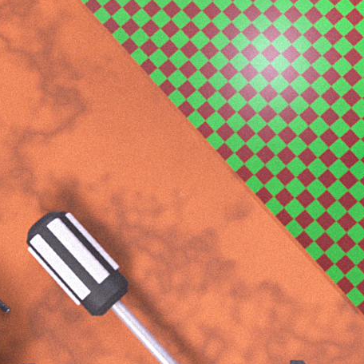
the screwdriver at (92,279) depth: 18.3 centimetres
nearer the camera, pixel (255,82) or pixel (8,234): pixel (8,234)
Euclidean pixel (345,311)–the screwdriver at (92,279): 10.6 centimetres
pixel (345,311) z-depth: 19.3 centimetres
pixel (158,236) distance from lens: 20.2 centimetres
pixel (48,232) observed depth: 18.5 centimetres
